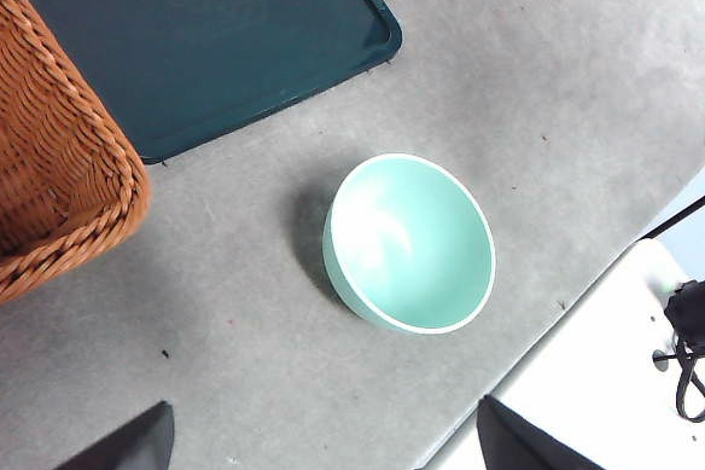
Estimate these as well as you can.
the wicker basket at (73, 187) gripper-relative location: 0.139 metres to the left / 0.014 metres up / 0.193 metres forward.
